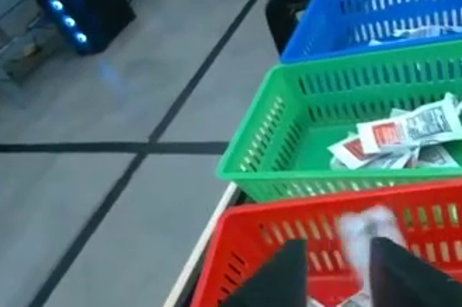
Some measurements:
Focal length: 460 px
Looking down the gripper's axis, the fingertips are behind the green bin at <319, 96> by 0.24 metres.
